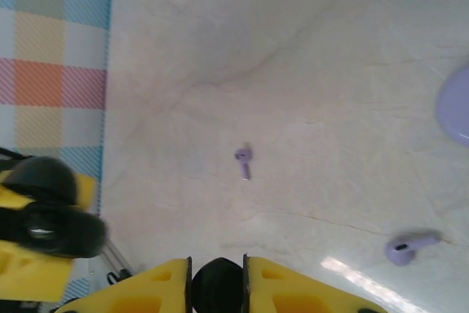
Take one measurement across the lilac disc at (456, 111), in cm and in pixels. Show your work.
Real span ≈ 3.8 cm
Edge pixels: (456, 72), (456, 140)
Span in pixels = 140 - 72 = 68 px
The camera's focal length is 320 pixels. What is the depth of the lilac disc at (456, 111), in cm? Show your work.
Depth = focal length * real span / span in pixels = 320 * 3.8 / 68 = 17.9 cm
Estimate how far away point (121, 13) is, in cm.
59.2
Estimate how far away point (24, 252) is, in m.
0.149
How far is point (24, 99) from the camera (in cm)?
63.4
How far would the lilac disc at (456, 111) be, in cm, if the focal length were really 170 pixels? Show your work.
Depth = focal length * real span / span in pixels = 170 * 3.8 / 68 = 9.5 cm
